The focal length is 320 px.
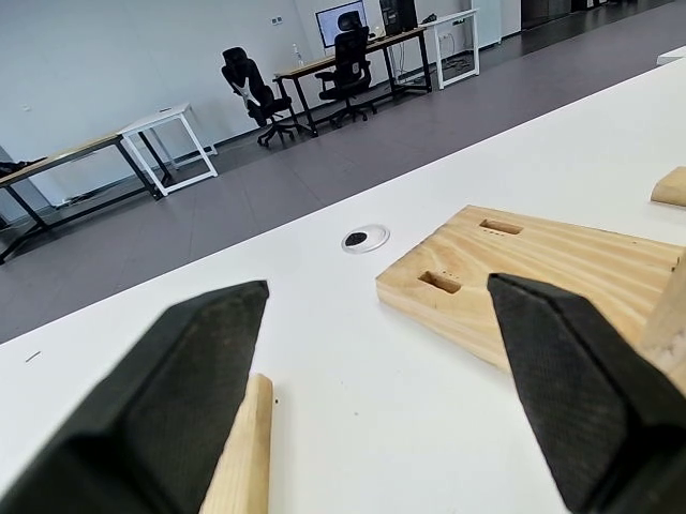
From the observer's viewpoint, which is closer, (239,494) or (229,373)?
(229,373)

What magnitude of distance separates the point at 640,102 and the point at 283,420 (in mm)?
643

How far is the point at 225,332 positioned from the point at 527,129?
56.3cm

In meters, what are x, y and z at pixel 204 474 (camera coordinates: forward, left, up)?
(0.063, 0.031, -0.039)

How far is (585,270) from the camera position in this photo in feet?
0.718

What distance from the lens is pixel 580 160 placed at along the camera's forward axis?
39.9cm

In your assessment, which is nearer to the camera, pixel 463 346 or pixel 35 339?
pixel 463 346

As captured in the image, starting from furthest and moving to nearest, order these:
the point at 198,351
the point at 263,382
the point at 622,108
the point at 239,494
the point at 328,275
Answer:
the point at 622,108, the point at 328,275, the point at 263,382, the point at 239,494, the point at 198,351

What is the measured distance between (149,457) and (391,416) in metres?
0.176

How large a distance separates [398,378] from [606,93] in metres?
0.609

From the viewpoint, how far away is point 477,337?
0.209m

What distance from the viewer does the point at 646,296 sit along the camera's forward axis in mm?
191

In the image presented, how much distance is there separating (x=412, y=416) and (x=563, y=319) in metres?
0.160

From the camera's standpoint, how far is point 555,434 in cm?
6.6

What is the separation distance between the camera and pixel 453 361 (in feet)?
0.733

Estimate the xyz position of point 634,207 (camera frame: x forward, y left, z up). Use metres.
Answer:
(0.307, -0.259, 0.063)

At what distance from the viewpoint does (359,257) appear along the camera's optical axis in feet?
1.167

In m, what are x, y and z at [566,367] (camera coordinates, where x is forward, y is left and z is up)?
(0.062, -0.039, -0.018)

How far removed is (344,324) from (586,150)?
1.267 ft

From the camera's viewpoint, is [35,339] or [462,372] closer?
[462,372]

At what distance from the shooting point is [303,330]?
0.939 feet

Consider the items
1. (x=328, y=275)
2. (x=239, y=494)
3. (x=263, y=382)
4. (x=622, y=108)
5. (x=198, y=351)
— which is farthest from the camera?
(x=622, y=108)

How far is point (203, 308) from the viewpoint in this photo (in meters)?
0.067
